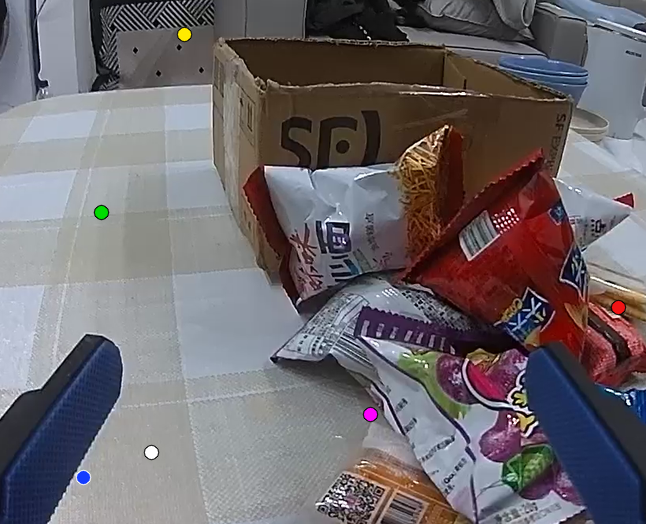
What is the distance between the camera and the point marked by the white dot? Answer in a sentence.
Along the camera's viewing axis, the point marked by the white dot is 0.202 m out.

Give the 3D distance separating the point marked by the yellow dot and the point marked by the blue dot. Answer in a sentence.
The 3D distance between the point marked by the yellow dot and the point marked by the blue dot comes to 2.459 m.

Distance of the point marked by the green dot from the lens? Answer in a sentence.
Relative to the camera, the point marked by the green dot sits at a depth of 0.371 m.

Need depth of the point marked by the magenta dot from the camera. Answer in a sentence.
The point marked by the magenta dot is at a depth of 0.232 m.

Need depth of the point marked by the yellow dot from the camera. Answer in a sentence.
The point marked by the yellow dot appears at a camera distance of 2.214 m.

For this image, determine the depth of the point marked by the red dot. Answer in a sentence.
The point marked by the red dot is at a depth of 0.262 m.

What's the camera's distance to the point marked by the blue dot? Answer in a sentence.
Along the camera's viewing axis, the point marked by the blue dot is 0.184 m out.

